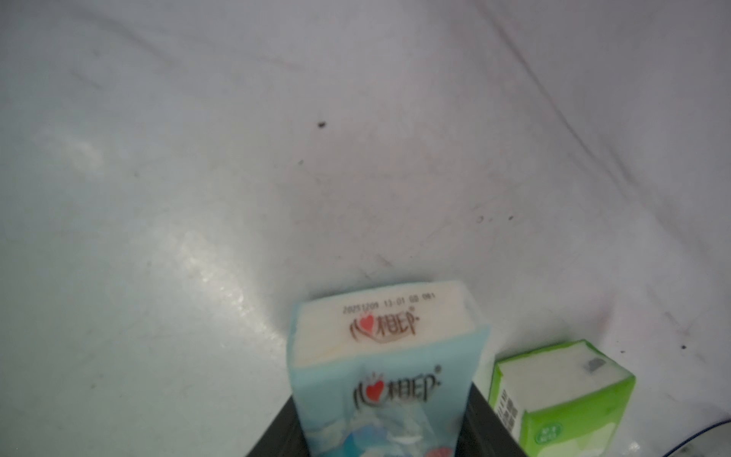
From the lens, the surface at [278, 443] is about 2.4 in away.
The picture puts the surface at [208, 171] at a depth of 2.4 in.
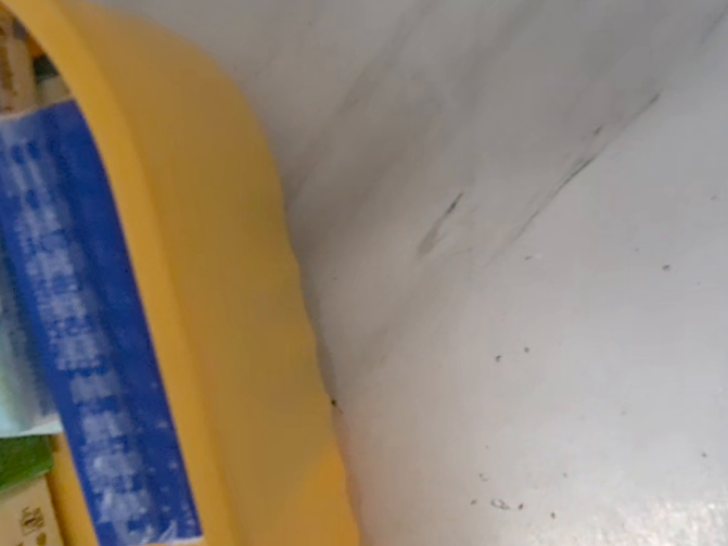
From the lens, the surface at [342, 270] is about 6.8 in away.
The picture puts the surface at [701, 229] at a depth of 5.5 in.
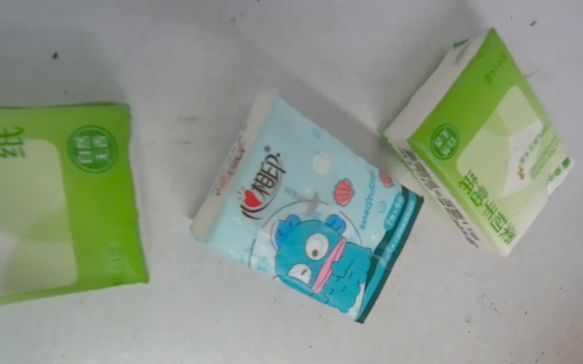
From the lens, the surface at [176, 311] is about 6.3 in away.
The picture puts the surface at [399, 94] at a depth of 7.2 in.
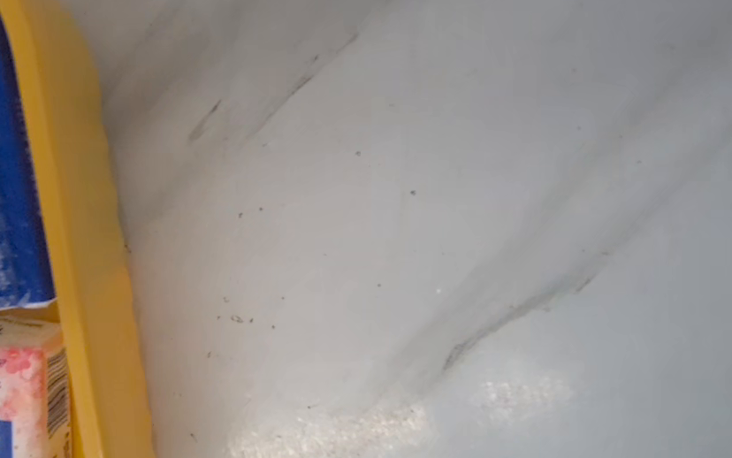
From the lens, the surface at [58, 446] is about 7.5 in away.
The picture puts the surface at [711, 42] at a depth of 7.4 in.
